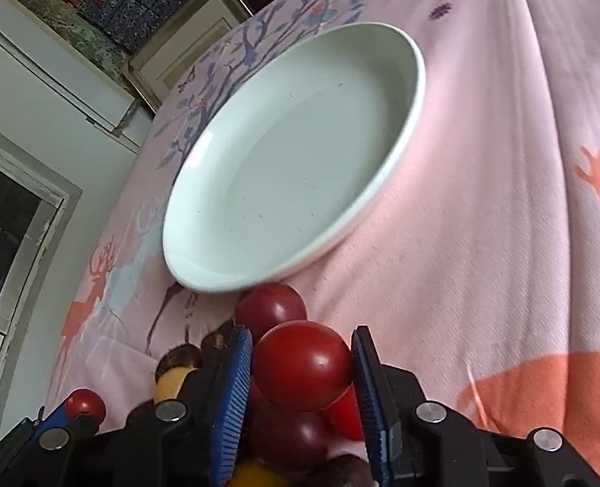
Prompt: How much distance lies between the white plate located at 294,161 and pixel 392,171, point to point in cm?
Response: The white plate located at 294,161 and pixel 392,171 are 13.1 cm apart.

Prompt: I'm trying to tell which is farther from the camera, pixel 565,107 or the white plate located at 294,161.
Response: Between pixel 565,107 and the white plate located at 294,161, the greater distance from the camera belongs to the white plate located at 294,161.

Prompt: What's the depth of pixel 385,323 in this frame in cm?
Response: The distance from the camera to pixel 385,323 is 19.3 cm.

